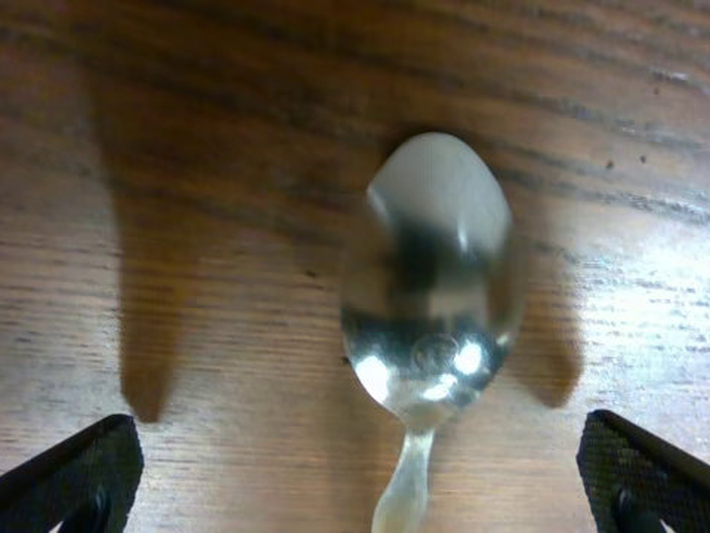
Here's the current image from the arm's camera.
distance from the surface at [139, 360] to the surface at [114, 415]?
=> 1.2 cm
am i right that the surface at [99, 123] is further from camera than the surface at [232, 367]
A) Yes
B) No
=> B
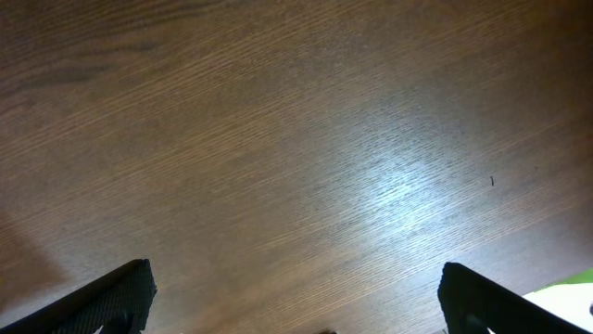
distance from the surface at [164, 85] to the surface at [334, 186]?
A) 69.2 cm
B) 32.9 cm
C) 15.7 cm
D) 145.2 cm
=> C
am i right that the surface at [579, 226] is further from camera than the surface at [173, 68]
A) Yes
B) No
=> A
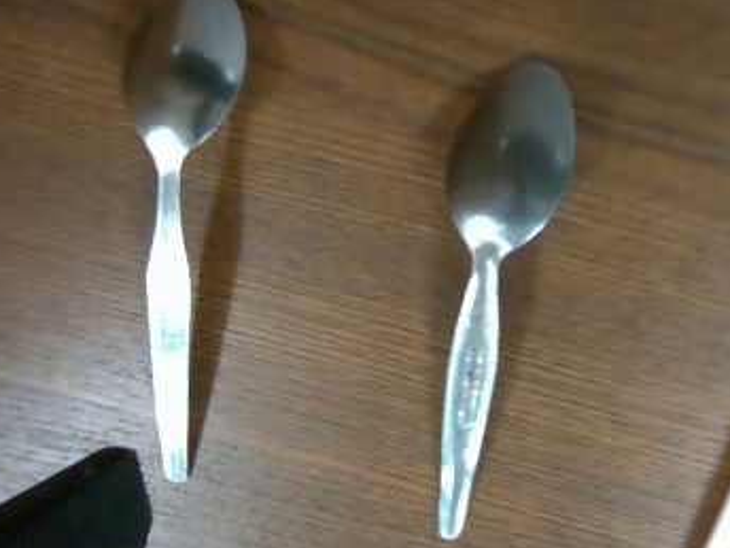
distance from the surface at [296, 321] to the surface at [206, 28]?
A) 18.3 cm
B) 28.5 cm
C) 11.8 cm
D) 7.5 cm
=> D
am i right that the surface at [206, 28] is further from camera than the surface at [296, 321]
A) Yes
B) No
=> B
